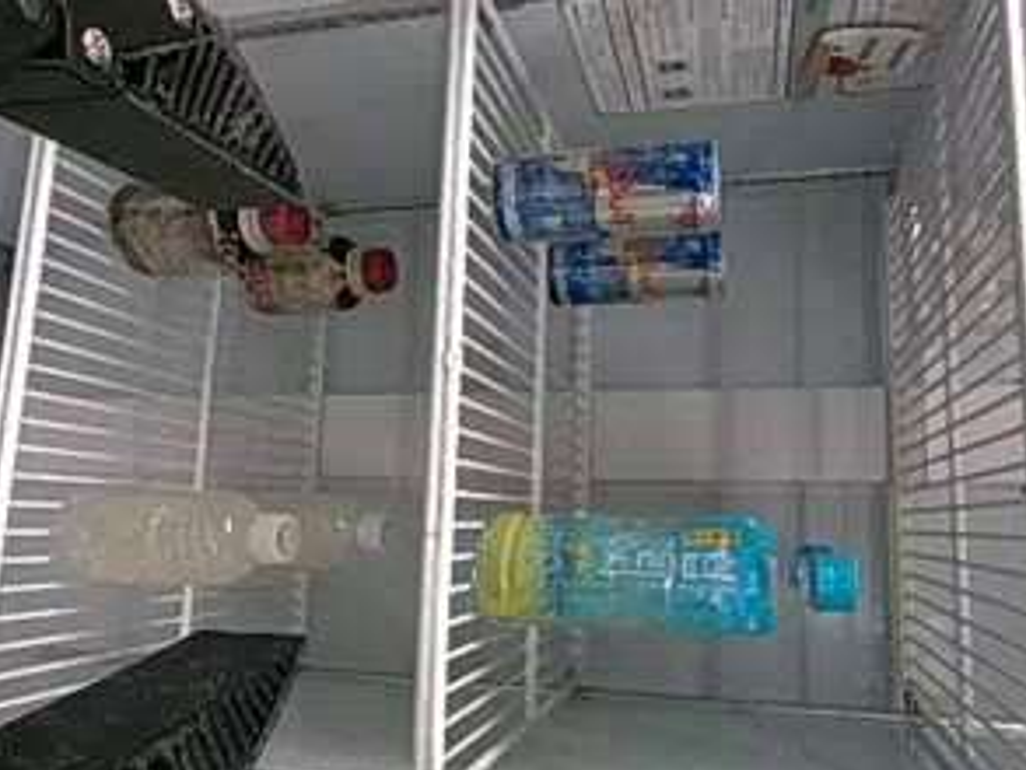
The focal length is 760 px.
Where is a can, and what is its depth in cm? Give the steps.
Position in the image: (632, 190)
Endpoints: (494, 199), (718, 185)
Size in pixels = sqrt((718 - 494)^2 + (199 - 185)^2) = 224 px
Physical size ≈ 12.9 cm
Distance from the camera = focal length * physical size / size in pixels = 760 * 12.9 / 224 = 43.8 cm
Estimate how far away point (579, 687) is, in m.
0.675
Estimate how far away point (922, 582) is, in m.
0.594
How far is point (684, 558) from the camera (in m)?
0.402
